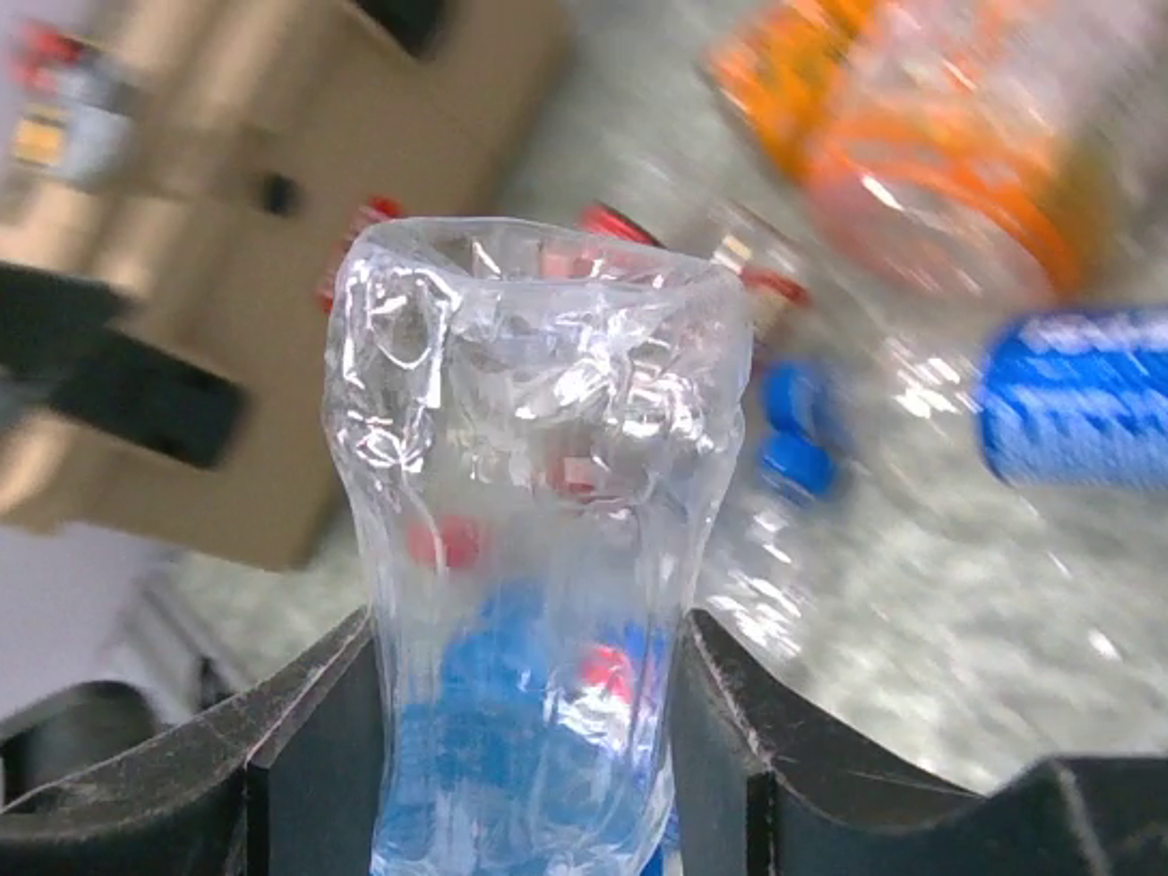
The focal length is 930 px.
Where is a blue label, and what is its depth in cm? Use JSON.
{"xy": [1121, 391], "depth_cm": 26.1}
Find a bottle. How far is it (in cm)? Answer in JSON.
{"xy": [539, 348], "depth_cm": 12.0}
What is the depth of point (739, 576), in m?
0.391
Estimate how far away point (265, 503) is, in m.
0.565
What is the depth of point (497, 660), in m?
0.130
